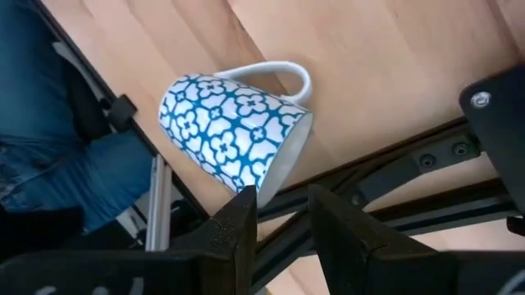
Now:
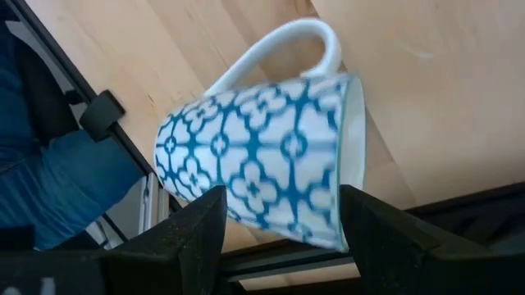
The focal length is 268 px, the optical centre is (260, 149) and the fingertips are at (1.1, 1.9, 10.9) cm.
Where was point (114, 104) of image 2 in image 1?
[129, 104]
